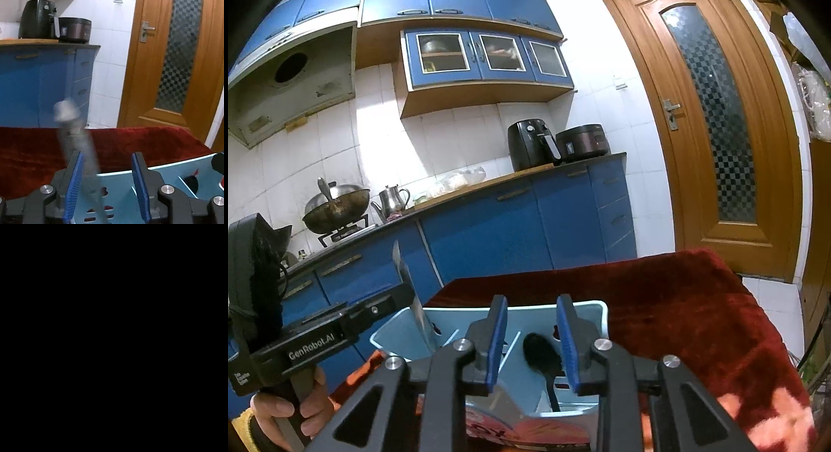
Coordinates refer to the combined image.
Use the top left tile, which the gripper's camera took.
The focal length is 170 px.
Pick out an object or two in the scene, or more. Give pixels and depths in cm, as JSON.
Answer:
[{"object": "steel knife", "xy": [89, 162], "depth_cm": 12.9}]

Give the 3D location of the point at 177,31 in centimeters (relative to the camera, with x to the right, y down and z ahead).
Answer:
(53.6, -65.2, 124.5)

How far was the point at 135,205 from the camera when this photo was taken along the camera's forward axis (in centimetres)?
17.2

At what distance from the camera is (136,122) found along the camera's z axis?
5.206ft

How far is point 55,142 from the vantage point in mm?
356

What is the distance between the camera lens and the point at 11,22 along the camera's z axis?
1.001m

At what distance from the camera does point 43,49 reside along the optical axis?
77.3cm

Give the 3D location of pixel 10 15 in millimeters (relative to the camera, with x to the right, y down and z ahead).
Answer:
(-730, -694, 959)

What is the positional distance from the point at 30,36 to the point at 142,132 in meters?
0.929

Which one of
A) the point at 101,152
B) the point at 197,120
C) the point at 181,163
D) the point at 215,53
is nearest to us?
the point at 181,163

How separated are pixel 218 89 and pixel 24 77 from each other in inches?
56.03

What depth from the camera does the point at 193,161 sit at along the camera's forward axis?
7.12 inches

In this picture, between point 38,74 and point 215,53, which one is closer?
point 38,74

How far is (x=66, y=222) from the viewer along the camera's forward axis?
6.4cm

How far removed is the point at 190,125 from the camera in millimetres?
1459

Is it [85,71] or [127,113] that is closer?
[85,71]

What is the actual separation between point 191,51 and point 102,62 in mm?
768

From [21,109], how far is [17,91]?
94mm
